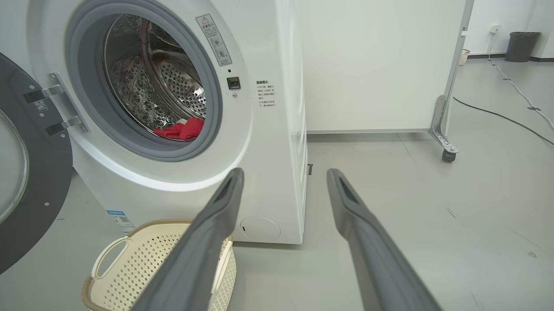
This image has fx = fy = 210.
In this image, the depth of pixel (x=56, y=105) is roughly 41.7 cm.
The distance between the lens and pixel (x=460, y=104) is 128.6 cm.
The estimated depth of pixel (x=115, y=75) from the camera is 51.4 cm.
